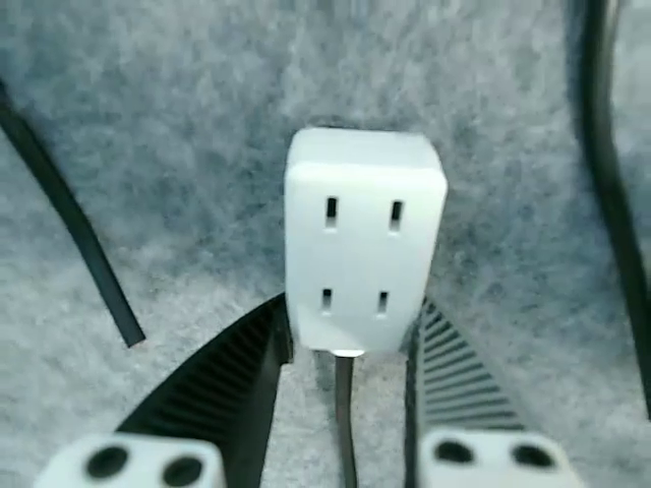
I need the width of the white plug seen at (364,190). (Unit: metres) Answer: It measures about 0.034 m.
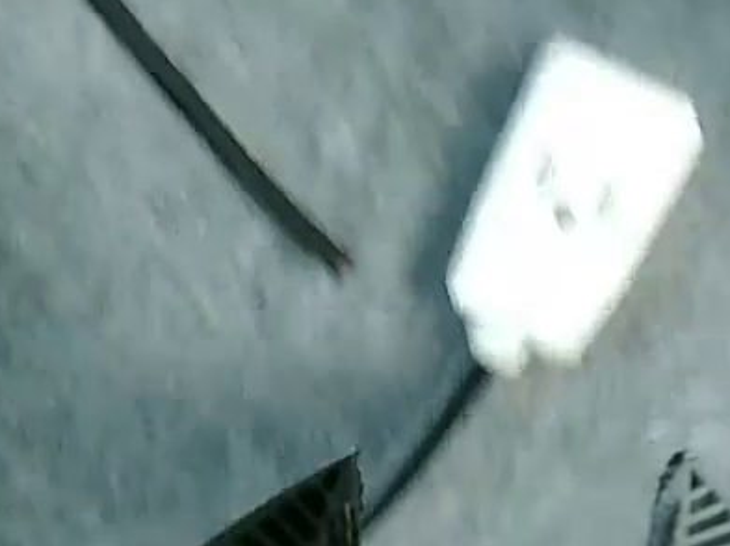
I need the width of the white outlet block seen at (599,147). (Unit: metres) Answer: It measures about 0.038 m.
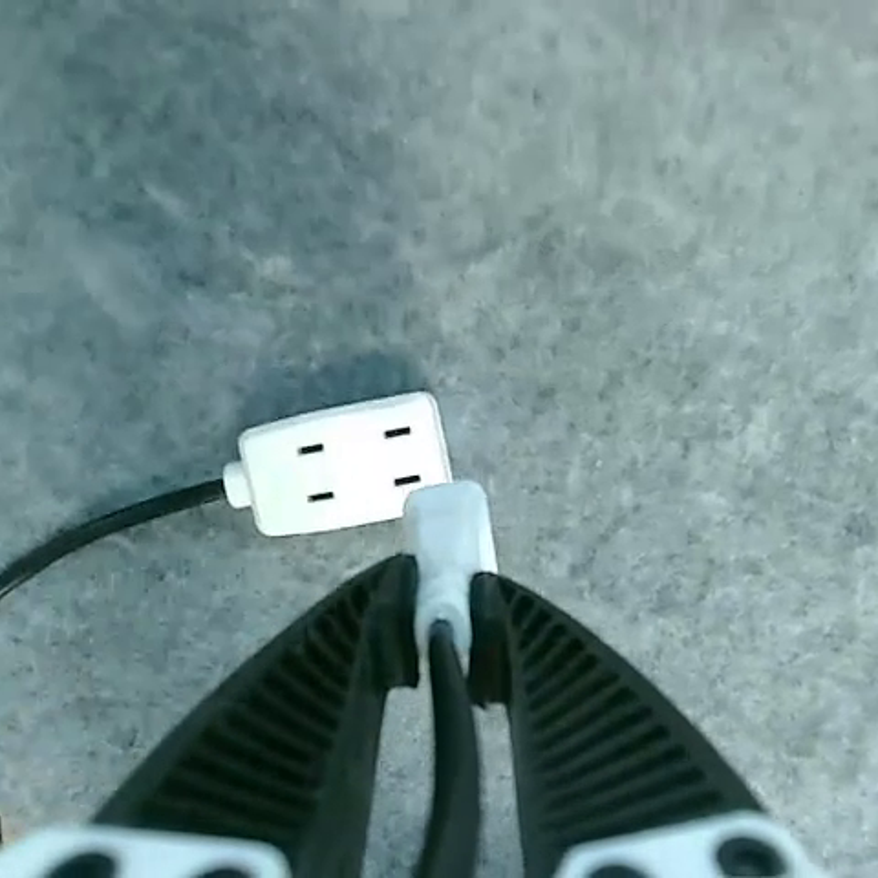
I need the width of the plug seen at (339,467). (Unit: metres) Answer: It measures about 0.030 m.
